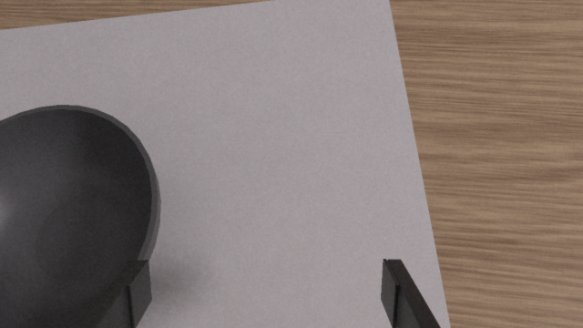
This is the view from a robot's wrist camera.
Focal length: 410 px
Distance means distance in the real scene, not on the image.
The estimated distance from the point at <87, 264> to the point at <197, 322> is 7.4cm.
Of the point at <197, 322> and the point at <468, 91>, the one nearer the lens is the point at <197, 322>.
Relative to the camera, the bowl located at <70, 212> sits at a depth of 25.2cm.
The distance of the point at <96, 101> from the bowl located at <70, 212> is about 8.3cm.
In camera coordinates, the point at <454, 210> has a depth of 23.6cm.
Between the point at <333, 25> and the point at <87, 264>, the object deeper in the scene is the point at <333, 25>.
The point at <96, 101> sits 28.8cm from the camera.
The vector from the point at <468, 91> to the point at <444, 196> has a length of 7.5cm.
